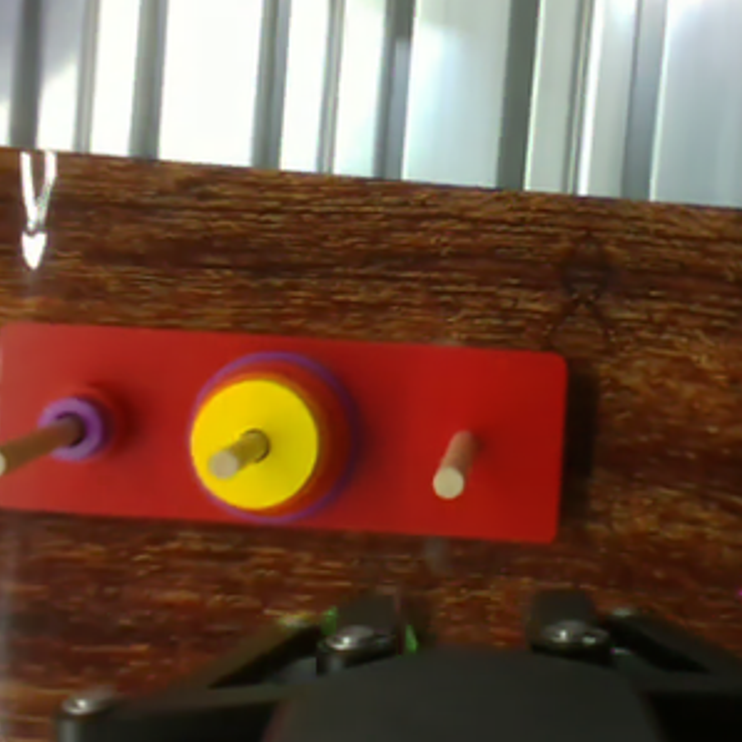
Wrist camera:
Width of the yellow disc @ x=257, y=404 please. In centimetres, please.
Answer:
3.7 centimetres
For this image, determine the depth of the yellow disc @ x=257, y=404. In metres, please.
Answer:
0.314 metres
